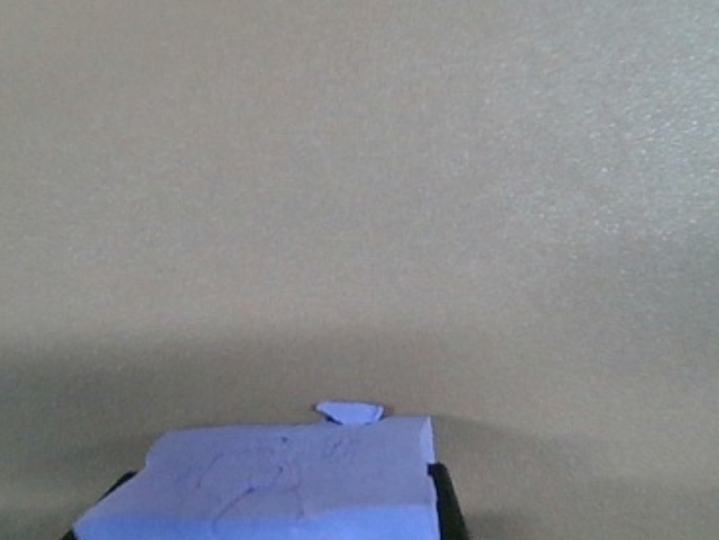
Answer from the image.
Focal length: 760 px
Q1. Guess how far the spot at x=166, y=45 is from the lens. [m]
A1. It's about 0.178 m away.

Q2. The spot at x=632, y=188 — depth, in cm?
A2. 16.7 cm or so.

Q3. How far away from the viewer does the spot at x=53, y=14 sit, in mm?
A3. I'd estimate 181 mm.

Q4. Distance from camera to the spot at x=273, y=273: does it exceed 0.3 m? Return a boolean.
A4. False

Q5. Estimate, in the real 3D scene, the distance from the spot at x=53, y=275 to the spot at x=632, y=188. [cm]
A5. I get 13.7 cm.

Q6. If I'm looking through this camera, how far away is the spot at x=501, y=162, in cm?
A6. Close to 17.0 cm.

